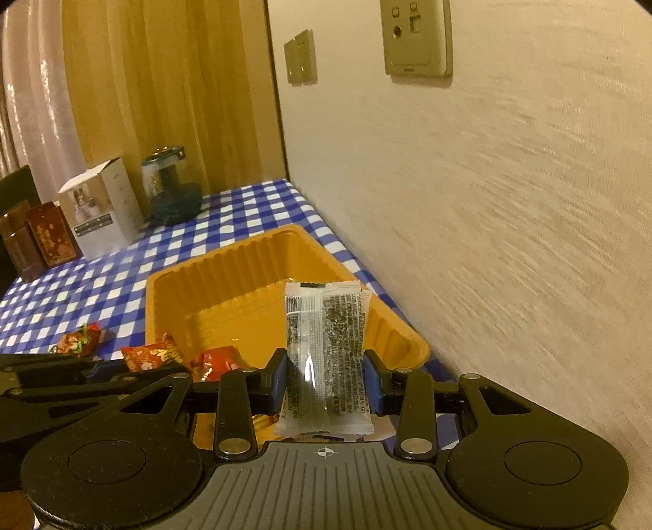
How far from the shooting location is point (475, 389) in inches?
3.02

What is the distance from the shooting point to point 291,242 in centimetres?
40.2

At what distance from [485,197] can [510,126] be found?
2.10 inches

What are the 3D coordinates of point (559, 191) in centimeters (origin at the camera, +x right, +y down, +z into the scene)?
(12.1, -4.0, 12.4)

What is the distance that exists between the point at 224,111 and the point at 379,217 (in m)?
0.523

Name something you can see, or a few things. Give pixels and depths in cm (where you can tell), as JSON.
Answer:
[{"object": "orange ribbed plastic tray", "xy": [227, 251], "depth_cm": 37.8}, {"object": "red printed snack packet", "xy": [152, 356]}]

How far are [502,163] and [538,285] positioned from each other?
2.98 inches

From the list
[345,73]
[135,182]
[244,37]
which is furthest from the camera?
[135,182]

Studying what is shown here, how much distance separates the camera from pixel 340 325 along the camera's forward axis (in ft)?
0.460

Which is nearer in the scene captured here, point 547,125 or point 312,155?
point 547,125

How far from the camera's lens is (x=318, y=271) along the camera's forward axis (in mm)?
349

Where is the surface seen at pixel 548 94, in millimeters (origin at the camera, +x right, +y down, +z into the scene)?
(112, -88, 108)

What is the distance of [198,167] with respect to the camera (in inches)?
27.14

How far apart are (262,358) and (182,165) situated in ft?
1.551

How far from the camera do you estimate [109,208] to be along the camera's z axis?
52.4cm

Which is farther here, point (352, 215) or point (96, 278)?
point (96, 278)

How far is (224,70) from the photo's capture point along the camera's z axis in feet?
1.935

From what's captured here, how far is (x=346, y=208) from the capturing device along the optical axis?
0.443 meters
